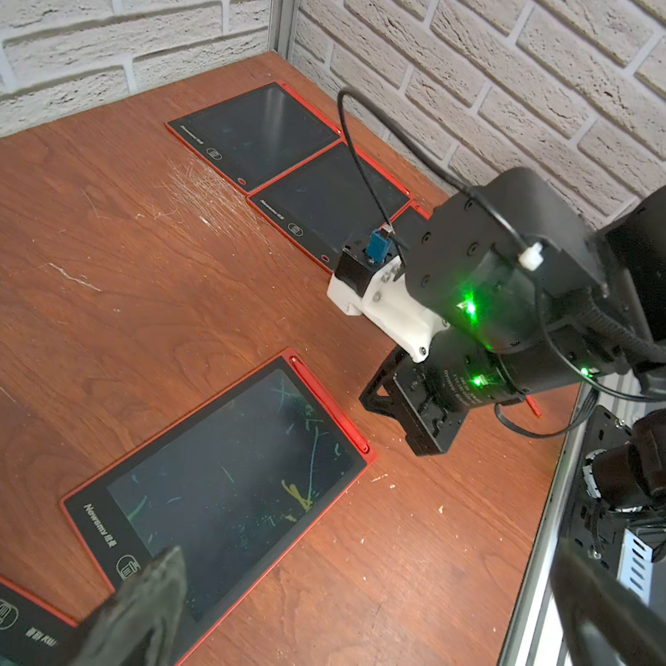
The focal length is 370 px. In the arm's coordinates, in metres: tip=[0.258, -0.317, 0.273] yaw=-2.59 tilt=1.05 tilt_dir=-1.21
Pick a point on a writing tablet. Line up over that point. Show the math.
Writing tablet: pixel (233, 479)
Spot straight below the gripper: (274, 576)
Error right in the image ≈ -0.043 m
Error up in the image ≈ 0.069 m
Image right, in the arm's axes = (cos(yaw), sin(yaw)) = (cos(-2.59), sin(-2.59)) = (-0.852, -0.524)
Image up, in the arm's axes = (-sin(yaw), cos(yaw)) = (0.524, -0.852)
Move = error right × image right + error up × image up = -0.043 × (-0.852, -0.524) + 0.069 × (0.524, -0.852) = (0.073, -0.036) m
Goal = tip + move = (0.258, -0.317) + (0.073, -0.036) = (0.331, -0.353) m
Distance to move = √(0.073² + (-0.036)²) = 0.081 m
Lined up already (within 0.02 m)? 0.081 ≥ 0.02, so no
